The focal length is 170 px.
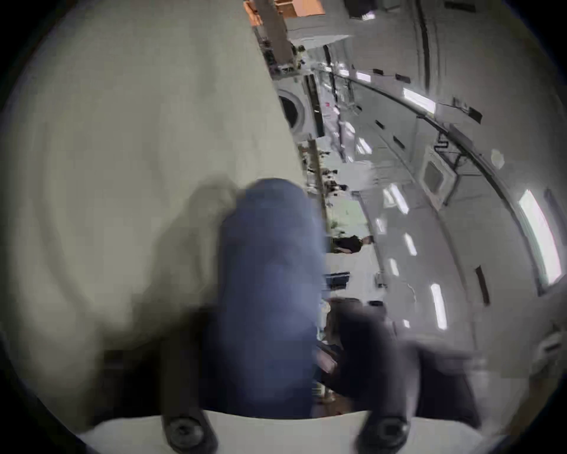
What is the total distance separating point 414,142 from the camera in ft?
15.808

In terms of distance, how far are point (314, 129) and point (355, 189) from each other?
6.494m

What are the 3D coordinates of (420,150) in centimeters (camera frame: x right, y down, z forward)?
(527.3, -296.4, 460.6)

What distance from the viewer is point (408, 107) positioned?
282.9cm

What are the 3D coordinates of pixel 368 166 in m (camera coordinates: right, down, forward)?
(3.546, -2.551, 6.208)

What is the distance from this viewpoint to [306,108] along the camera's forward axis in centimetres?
111.1

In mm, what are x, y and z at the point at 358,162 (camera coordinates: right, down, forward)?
(3167, -2773, 6410)

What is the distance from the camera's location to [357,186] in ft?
22.411

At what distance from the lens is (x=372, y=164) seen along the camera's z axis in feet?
20.553

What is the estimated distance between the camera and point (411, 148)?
5216 mm

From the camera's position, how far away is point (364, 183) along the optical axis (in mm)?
6691

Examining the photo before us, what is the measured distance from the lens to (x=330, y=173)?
539.9 cm

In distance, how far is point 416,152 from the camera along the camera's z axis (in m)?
4.937
